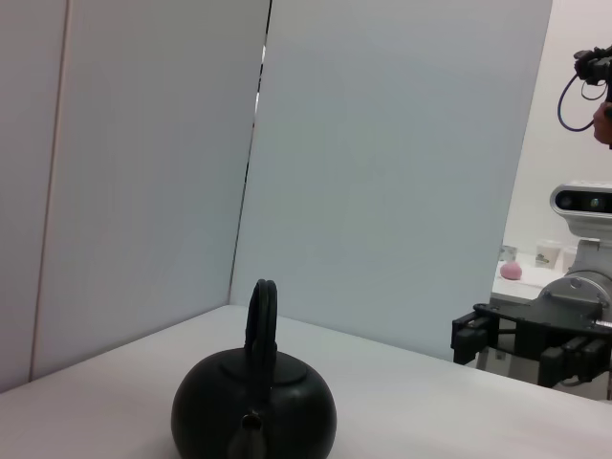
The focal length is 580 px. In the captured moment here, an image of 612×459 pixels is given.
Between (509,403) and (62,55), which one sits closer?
(62,55)

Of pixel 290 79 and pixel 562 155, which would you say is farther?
pixel 562 155

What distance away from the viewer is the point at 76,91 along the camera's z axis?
55.7cm

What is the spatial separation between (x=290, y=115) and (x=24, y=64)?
46.0 cm

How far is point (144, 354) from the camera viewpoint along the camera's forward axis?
699 millimetres

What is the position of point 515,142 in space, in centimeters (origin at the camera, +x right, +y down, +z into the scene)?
(29.0, -12.1, 78.7)

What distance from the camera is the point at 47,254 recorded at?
56.9cm

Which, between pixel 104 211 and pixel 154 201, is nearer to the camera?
pixel 104 211

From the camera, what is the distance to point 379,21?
842mm

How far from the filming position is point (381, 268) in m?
0.873

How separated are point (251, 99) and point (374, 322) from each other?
38.9cm

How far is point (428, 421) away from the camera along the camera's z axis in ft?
2.065

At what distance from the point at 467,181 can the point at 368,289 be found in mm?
215

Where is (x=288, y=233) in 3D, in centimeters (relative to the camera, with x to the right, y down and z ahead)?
(-1.8, 0.3, 92.0)

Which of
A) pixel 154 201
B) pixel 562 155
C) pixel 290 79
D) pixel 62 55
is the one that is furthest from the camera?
pixel 562 155

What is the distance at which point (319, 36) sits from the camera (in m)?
0.875

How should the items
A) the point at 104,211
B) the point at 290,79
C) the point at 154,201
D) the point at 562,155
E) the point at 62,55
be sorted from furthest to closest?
the point at 562,155, the point at 290,79, the point at 154,201, the point at 104,211, the point at 62,55

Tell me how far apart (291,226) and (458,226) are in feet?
0.836

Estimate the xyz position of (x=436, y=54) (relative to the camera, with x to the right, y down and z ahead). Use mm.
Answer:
(190, -248, 816)

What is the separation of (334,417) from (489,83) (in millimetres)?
529

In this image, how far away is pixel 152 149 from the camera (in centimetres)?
68.7

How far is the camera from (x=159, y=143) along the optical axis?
697 millimetres

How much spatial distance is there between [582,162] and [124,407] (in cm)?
208.1
